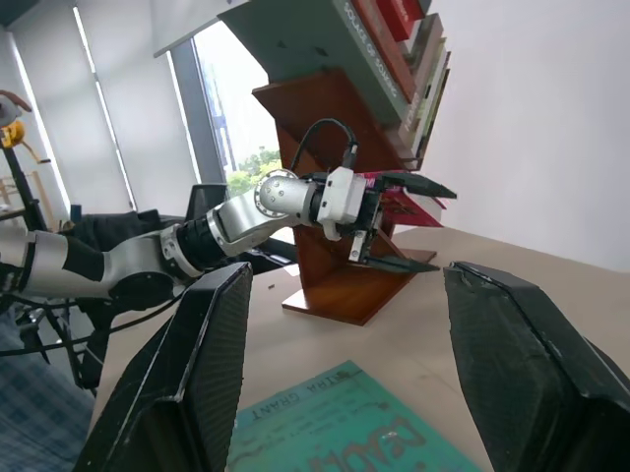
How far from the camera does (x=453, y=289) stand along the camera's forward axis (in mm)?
97

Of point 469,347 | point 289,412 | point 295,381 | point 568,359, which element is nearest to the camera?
point 568,359

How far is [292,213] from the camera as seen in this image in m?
0.42

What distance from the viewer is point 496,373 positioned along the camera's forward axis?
0.07m

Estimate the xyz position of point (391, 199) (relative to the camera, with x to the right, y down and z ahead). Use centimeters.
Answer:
(10.5, -4.8, 50.4)

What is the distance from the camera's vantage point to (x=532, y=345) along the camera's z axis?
0.07m

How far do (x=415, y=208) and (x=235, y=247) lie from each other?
0.24m

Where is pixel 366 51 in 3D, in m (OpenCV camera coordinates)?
(0.067, -0.218, 0.455)

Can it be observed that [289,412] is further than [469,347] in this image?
Yes

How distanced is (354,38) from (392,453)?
1.361ft

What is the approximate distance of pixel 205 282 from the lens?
8.5cm

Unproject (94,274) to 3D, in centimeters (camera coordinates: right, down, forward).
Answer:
(-22.2, 4.0, 39.9)

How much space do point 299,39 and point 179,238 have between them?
269 mm

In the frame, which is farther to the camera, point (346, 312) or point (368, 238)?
point (346, 312)

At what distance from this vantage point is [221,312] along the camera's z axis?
77 millimetres

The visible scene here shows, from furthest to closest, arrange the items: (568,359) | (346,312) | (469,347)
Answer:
(346,312) > (469,347) > (568,359)

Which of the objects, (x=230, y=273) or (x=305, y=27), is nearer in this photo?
(x=230, y=273)

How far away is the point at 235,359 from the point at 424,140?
60.9cm

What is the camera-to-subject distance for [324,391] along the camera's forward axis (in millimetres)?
399

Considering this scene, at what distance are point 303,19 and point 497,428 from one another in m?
0.44

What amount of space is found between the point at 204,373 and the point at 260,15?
1.504 ft

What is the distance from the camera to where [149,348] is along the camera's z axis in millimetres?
68

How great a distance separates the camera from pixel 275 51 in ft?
1.59
